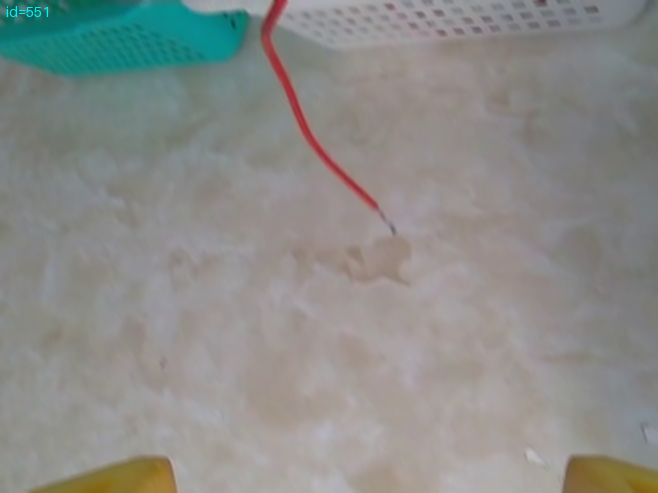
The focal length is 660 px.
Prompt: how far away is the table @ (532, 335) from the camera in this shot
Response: About 305mm

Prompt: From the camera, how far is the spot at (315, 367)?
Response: About 358mm

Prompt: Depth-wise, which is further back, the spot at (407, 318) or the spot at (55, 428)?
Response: The spot at (55, 428)

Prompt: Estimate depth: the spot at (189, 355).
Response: About 405mm

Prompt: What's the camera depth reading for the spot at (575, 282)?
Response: About 302mm

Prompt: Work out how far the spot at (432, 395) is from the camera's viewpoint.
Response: About 320mm

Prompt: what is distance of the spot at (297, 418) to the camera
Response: About 354mm

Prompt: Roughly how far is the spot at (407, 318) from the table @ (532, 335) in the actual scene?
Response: About 65mm

